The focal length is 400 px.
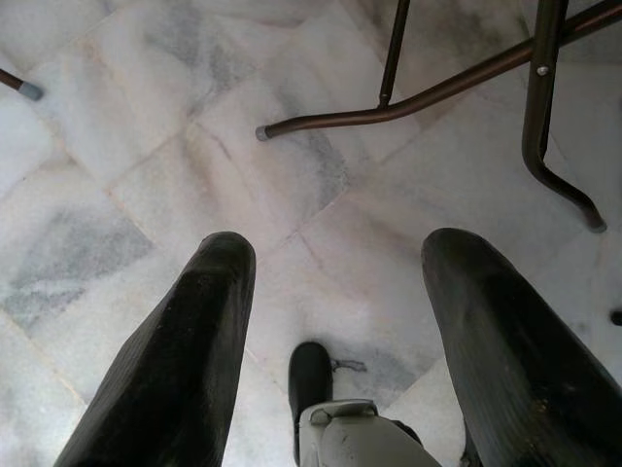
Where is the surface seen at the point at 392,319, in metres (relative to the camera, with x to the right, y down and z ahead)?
(0.130, 0.146, 0.670)

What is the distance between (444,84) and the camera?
19.22 inches

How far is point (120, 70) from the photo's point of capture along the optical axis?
72.7 centimetres

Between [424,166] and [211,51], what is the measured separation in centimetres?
45.3

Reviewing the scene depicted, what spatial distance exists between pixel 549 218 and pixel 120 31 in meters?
0.87

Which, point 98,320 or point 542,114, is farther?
point 98,320

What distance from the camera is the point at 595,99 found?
0.78 m

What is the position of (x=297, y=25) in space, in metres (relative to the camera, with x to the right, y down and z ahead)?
(-0.034, -0.400, 0.758)

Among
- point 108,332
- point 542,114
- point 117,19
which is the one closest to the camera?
point 542,114

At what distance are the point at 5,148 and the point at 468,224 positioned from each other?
83.2 cm

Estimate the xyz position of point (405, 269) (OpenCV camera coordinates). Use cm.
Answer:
(15.6, 6.3, 68.5)

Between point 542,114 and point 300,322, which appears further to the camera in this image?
point 300,322

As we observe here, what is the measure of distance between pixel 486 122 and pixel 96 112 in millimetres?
718

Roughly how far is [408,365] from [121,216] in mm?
550

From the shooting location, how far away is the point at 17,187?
0.68 m

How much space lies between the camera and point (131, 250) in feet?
2.20

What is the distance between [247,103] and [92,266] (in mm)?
391

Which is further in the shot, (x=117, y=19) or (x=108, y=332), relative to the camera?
(x=117, y=19)

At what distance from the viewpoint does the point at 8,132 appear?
69.8 centimetres

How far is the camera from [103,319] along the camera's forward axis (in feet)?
2.14

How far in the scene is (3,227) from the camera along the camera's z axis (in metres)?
0.67

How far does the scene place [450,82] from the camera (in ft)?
1.58

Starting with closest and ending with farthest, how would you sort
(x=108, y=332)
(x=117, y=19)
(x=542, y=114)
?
(x=542, y=114)
(x=108, y=332)
(x=117, y=19)
